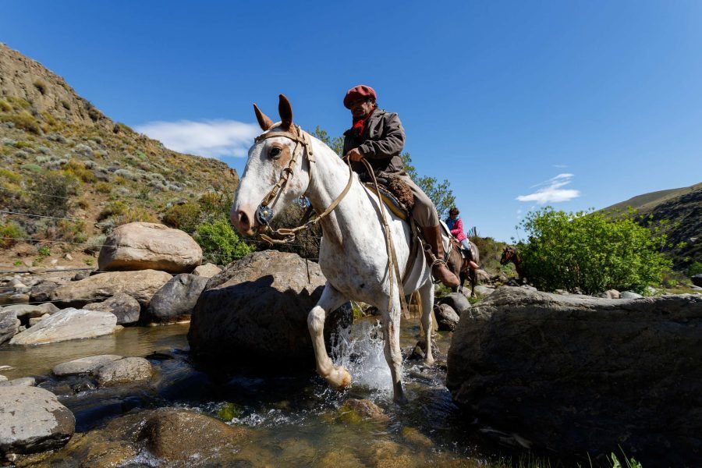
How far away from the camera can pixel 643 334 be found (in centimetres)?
224

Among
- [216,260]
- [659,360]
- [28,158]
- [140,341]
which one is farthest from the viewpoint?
[28,158]

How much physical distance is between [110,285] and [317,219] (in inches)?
360

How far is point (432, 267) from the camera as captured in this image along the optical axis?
13.2 feet

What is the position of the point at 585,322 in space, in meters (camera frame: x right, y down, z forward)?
(1.77, 0.67, 2.45)

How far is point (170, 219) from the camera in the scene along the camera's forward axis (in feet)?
65.9

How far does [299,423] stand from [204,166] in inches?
2068

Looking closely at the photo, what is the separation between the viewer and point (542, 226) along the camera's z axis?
10.7 metres

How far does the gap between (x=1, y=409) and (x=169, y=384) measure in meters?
1.61

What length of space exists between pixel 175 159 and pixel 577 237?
157ft

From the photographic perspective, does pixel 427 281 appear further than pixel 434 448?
Yes

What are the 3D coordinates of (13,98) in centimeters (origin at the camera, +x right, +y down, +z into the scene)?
(-3444, -1382, 3309)

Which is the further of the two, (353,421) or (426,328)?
(426,328)

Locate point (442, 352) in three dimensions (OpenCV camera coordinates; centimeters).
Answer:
(158, 205, 559)

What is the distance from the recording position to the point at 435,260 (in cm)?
396

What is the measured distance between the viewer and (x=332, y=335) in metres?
4.75

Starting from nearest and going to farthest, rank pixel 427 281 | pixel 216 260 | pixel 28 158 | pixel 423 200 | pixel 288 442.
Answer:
pixel 288 442, pixel 423 200, pixel 427 281, pixel 216 260, pixel 28 158

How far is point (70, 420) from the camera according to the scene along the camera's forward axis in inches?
105

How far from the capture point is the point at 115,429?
2758mm

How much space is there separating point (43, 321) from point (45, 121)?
38366 millimetres

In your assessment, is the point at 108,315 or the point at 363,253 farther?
the point at 108,315

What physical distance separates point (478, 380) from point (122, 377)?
4.23 meters

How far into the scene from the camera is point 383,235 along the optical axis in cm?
320
